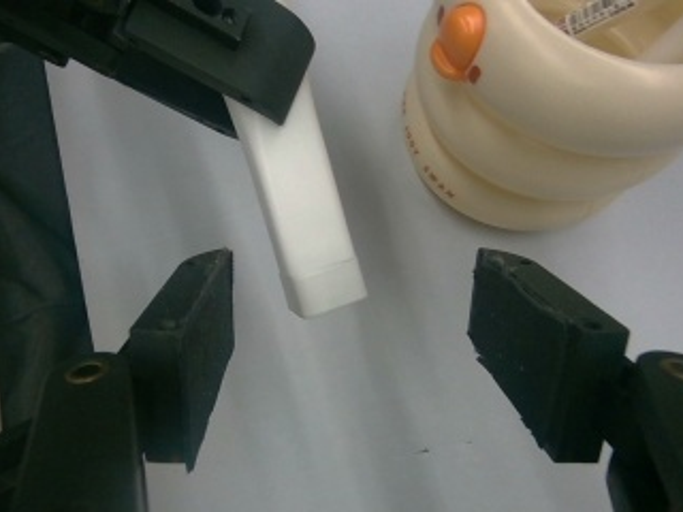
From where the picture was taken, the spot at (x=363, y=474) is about 0.18 metres away.
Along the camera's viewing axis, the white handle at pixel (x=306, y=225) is 0.12 metres out.
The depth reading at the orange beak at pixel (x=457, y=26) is 0.13 metres.
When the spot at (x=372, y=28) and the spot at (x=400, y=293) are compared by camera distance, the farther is the spot at (x=372, y=28).
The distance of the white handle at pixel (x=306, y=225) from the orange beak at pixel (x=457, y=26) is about 0.07 metres.
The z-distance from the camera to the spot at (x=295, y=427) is 0.18 metres.
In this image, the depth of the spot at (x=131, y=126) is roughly 0.22 metres.
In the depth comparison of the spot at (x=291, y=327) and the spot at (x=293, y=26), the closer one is the spot at (x=293, y=26).
